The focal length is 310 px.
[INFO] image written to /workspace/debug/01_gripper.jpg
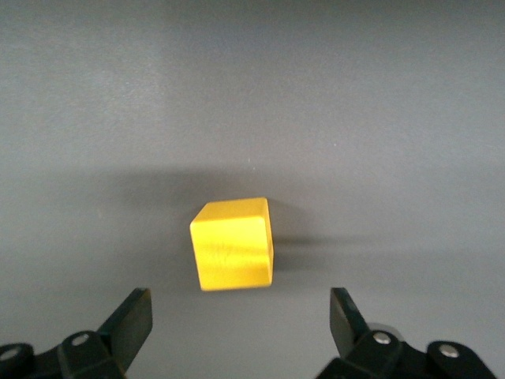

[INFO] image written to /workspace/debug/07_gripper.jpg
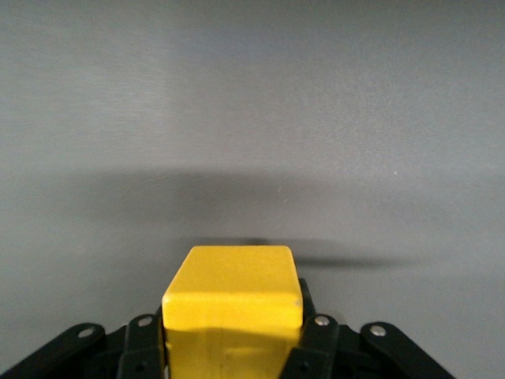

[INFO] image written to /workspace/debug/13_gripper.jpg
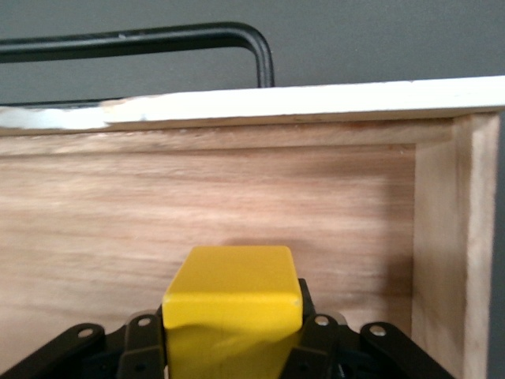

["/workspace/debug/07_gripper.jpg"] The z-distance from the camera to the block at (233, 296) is 10.5 centimetres.
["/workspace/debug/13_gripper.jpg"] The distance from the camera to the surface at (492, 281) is 27.2 centimetres.
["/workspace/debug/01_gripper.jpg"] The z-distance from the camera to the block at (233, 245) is 18.6 centimetres.
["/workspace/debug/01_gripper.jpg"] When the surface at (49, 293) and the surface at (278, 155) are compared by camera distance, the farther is the surface at (49, 293).
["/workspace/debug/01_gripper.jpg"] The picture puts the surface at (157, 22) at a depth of 21.1 centimetres.
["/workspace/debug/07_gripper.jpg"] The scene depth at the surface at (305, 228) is 17.6 centimetres.
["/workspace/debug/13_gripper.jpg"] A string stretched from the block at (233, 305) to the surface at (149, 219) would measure 10.3 centimetres.
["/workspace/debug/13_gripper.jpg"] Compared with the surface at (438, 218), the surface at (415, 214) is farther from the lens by 2.6 centimetres.
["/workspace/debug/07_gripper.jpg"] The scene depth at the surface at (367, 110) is 16.3 centimetres.
